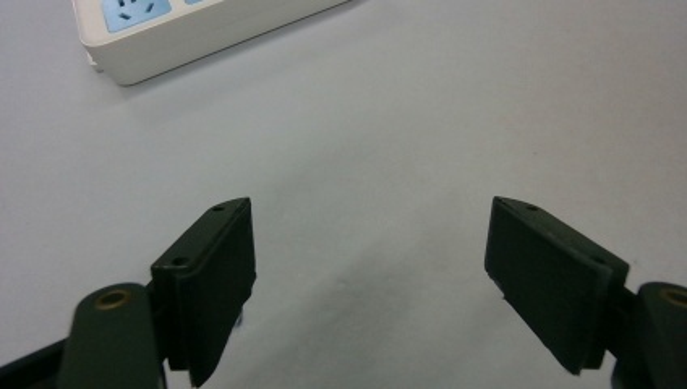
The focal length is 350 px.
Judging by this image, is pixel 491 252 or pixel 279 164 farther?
pixel 279 164

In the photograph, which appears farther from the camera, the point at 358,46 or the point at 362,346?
the point at 358,46

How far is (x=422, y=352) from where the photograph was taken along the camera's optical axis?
127mm

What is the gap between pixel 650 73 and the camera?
18.4 centimetres

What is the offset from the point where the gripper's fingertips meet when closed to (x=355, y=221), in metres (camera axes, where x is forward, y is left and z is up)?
(0.039, 0.004, -0.004)

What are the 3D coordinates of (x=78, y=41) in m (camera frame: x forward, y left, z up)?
(0.229, 0.174, 0.101)

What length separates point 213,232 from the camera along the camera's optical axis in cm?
7.8

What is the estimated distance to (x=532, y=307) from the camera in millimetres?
80

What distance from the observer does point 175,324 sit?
67 mm

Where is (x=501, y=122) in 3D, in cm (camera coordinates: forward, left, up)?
(17.3, -7.8, 3.6)

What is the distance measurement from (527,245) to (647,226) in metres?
0.105

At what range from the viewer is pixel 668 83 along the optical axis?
18.0 cm

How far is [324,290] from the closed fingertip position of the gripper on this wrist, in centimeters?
4.3

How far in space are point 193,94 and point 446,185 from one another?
0.145 meters

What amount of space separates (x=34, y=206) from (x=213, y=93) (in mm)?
102

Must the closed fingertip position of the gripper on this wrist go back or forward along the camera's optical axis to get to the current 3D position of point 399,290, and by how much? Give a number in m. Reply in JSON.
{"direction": "forward", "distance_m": 0.024}

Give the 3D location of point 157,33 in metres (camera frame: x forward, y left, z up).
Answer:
(0.185, 0.098, 0.086)

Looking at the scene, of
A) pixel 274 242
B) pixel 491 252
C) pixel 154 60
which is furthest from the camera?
pixel 154 60

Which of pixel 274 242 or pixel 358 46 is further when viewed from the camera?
pixel 358 46

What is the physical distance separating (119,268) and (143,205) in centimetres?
3.0

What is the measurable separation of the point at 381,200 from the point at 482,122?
67 mm

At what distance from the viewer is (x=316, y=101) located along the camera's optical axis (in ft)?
0.616

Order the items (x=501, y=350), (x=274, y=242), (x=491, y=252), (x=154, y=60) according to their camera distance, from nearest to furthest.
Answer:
1. (x=491, y=252)
2. (x=501, y=350)
3. (x=274, y=242)
4. (x=154, y=60)

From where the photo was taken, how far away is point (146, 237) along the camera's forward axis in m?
0.155

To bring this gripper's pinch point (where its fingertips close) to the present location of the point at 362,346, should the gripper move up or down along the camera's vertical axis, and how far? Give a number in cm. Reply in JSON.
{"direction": "down", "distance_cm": 4.8}

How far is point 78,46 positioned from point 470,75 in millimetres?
245

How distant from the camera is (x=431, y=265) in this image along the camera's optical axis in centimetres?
14.2
